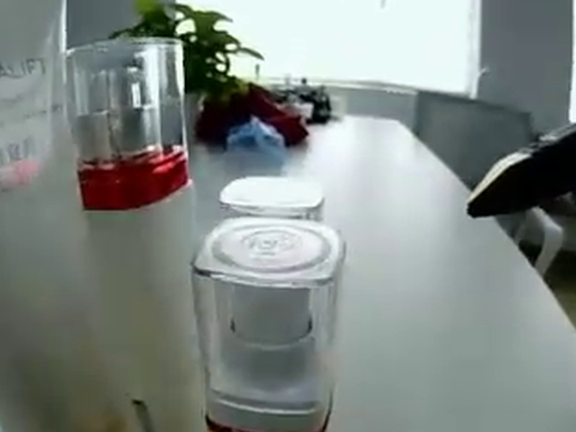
Q1. For this image, is the small white bottle at (266, 351) less than 10 cm away from the camera?
A1. yep

Q2. Quick one: depth of the potted plant at (200, 37)? Round it. Tell me briefly.
A2. Close to 78 cm.

Q3. I want to know how far the spot at pixel (148, 401) is from the camera. Round it. Tell me briefly.
A3. Somewhere near 12 cm.

